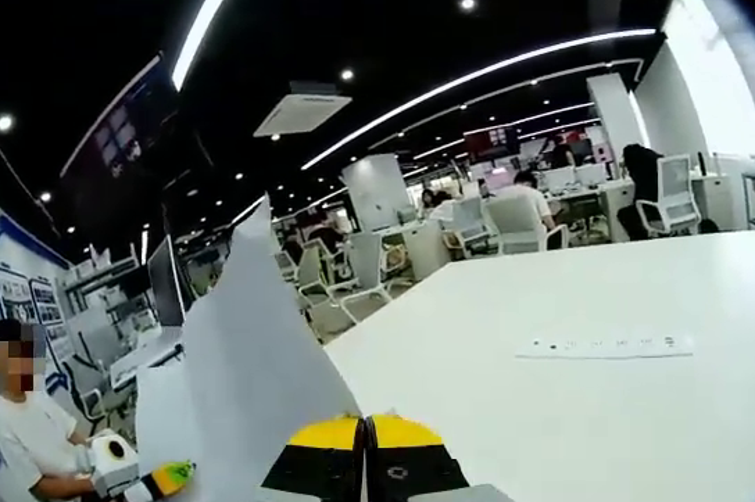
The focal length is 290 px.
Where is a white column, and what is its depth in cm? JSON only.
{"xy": [374, 178], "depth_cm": 499.8}
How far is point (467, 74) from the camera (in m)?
2.995
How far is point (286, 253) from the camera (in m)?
4.709
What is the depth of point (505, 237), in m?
2.230
